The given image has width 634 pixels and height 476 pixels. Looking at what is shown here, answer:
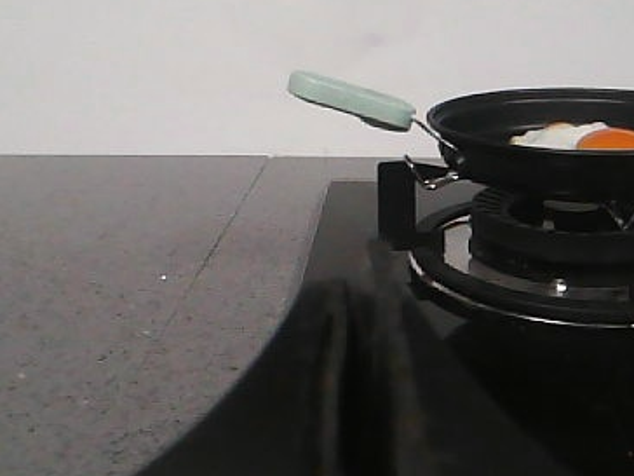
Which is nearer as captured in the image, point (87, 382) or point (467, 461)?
point (467, 461)

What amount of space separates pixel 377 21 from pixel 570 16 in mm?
164

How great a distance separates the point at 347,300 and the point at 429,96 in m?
0.637

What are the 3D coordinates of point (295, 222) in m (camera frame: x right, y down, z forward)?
(-0.015, -0.011, 0.580)

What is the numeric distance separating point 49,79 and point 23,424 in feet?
1.562

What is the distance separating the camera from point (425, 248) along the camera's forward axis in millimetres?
465

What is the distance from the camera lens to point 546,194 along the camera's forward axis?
392mm

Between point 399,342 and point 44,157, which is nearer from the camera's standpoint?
point 399,342

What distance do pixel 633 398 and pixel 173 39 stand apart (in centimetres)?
52.3

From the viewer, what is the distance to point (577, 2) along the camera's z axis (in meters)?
0.693

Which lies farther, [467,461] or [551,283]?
[551,283]

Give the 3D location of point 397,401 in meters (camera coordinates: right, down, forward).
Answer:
(0.008, 0.017, 0.089)

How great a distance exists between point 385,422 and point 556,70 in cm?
67.5

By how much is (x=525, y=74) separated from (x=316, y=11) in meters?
0.188

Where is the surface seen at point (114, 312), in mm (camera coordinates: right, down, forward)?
(-102, 37, 444)

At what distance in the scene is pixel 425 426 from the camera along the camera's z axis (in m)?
0.082

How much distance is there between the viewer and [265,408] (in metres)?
0.085

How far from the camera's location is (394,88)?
2.411 feet

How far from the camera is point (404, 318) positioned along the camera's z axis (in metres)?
0.108

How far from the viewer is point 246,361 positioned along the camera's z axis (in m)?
0.389

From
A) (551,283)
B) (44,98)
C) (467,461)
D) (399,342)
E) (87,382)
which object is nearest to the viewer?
(467,461)

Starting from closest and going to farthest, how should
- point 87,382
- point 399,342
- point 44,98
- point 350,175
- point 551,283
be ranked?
point 399,342
point 87,382
point 551,283
point 350,175
point 44,98

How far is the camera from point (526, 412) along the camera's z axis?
33.5cm
